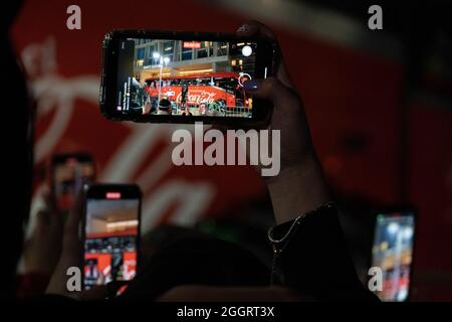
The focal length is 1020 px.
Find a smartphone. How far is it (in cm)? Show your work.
Position in the image: (183, 76)
Edge pixels: (102, 76), (271, 74)
Size in pixels = sqrt((271 - 102)**2 + (76 - 74)**2) = 169 px
Physical size ~ 15.5 cm
Depth = focal length * physical size / size in pixels = 1020 * 15.5 / 169 = 93.6 cm
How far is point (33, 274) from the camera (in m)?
1.060
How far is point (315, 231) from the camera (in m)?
0.786
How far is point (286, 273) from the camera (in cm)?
77.1
